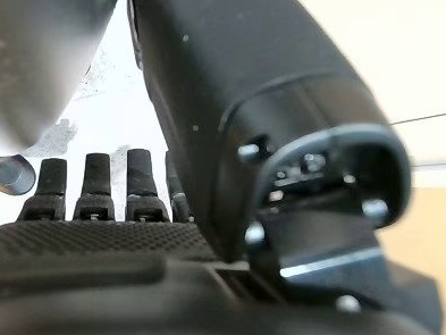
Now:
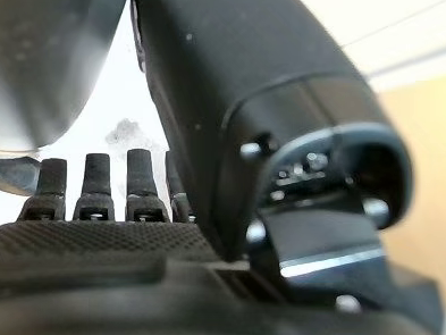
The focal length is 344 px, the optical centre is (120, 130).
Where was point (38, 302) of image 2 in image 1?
on the gripper
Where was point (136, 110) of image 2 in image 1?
[141, 139]
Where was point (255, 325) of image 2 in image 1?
on the gripper
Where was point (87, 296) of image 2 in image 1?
on the gripper
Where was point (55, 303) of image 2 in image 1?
on the gripper
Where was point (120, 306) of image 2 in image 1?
on the gripper
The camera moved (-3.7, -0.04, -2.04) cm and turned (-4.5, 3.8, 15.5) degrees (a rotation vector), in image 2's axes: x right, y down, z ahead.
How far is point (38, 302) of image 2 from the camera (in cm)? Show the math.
Same point in image 1: it moves with the camera, so can't triangulate
Depth ≈ 5.1 cm
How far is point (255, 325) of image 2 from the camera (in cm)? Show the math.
Same point in image 1: it moves with the camera, so can't triangulate
Depth ≈ 4.7 cm
